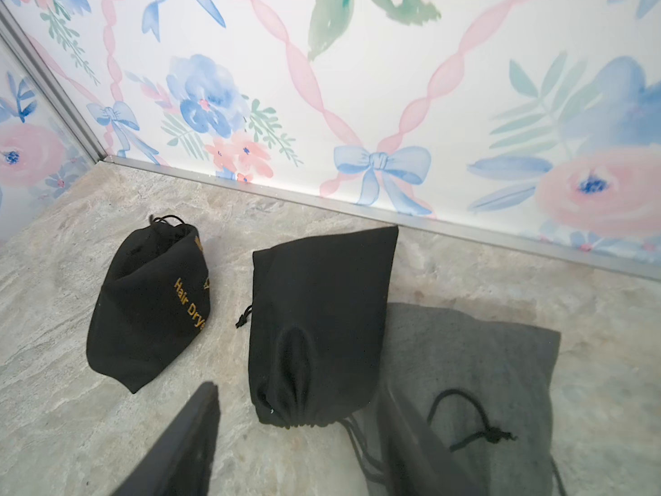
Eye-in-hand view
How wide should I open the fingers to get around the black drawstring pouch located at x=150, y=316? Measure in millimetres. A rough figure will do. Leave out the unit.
131
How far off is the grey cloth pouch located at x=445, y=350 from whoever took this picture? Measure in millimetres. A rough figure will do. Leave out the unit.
298
